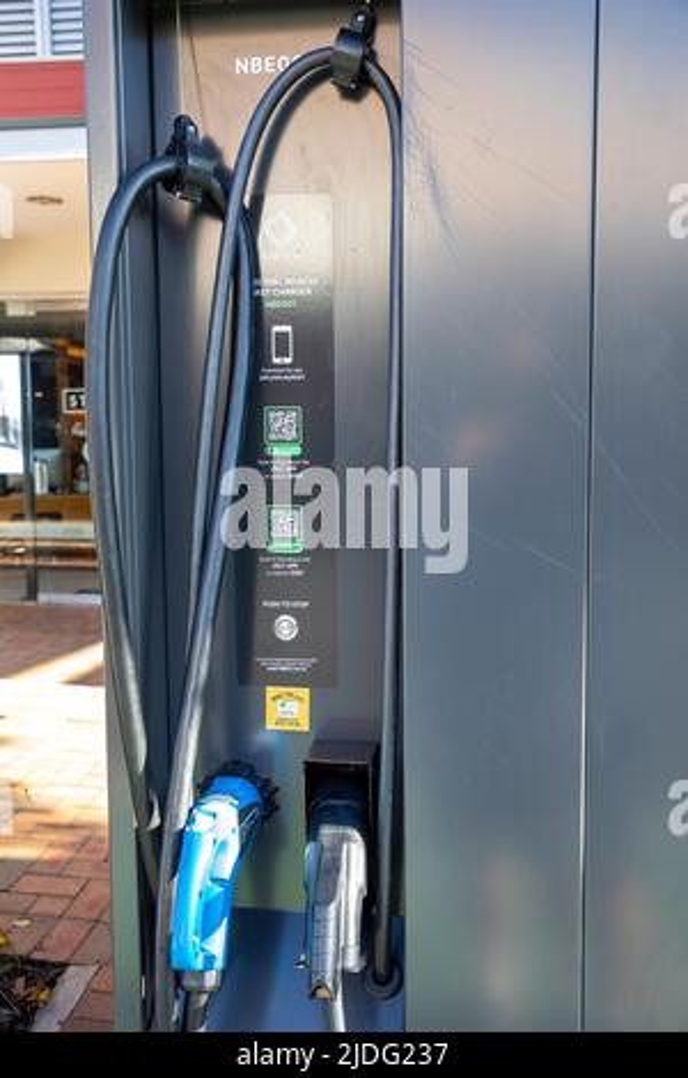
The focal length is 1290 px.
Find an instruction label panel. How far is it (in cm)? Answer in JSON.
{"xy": [292, 448], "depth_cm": 157.1}
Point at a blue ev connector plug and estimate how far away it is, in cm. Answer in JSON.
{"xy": [214, 872], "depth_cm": 145.4}
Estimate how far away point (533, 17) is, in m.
1.347
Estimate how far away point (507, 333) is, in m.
1.375
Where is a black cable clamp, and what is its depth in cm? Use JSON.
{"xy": [193, 166], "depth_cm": 148.3}
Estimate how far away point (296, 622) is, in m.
1.600
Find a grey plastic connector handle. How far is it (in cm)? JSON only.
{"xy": [333, 907], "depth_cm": 143.1}
